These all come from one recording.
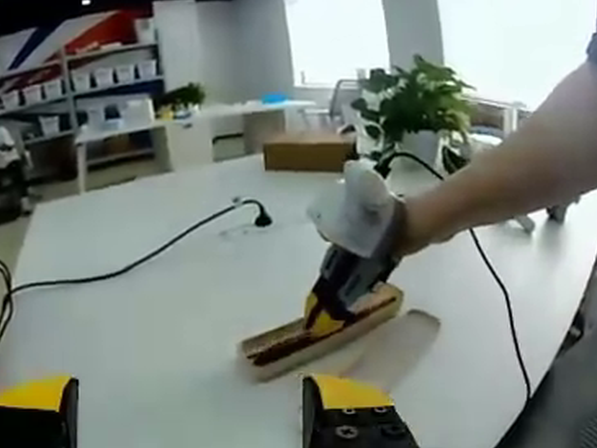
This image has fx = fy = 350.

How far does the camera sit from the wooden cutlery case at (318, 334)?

398 mm

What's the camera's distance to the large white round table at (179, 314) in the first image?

461 mm

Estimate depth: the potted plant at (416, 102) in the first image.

1026 mm

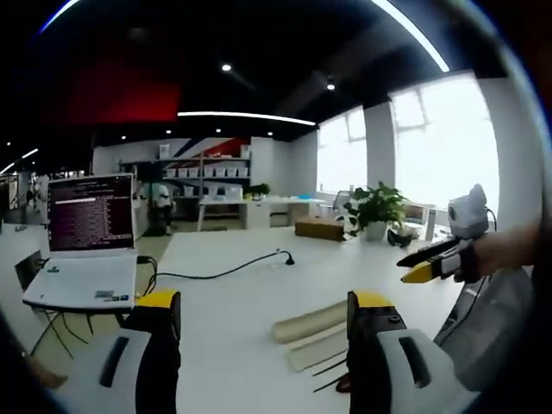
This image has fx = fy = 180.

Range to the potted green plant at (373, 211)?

1001 mm

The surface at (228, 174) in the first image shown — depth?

1114 mm

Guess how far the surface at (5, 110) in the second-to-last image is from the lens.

3832 mm

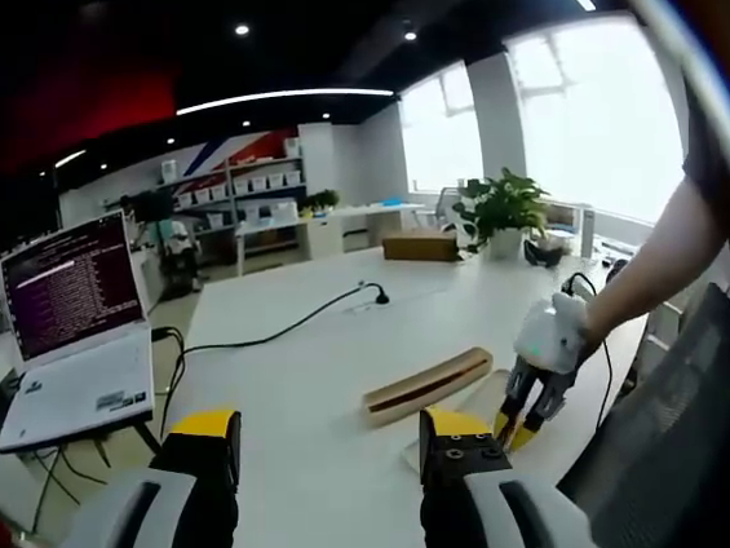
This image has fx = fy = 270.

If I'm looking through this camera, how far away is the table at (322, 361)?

506 mm

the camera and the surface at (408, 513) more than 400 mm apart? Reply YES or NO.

NO

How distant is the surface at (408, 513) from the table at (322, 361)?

339 mm

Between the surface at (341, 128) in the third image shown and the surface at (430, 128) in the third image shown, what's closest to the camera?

the surface at (430, 128) in the third image shown

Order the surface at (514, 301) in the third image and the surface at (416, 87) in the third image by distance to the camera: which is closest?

the surface at (514, 301) in the third image

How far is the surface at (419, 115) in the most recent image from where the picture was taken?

3997 mm

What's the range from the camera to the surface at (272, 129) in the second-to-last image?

6029 mm

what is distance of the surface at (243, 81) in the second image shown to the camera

2914 mm

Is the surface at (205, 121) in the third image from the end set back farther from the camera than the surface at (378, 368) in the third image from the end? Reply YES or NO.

YES

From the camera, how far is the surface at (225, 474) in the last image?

58 mm

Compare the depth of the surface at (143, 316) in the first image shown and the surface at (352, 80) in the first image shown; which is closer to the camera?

the surface at (143, 316) in the first image shown

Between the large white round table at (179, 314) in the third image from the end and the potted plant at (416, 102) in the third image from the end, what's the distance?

946 mm

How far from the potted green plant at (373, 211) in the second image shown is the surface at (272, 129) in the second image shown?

5806 mm

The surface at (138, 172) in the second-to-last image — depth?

3306 mm

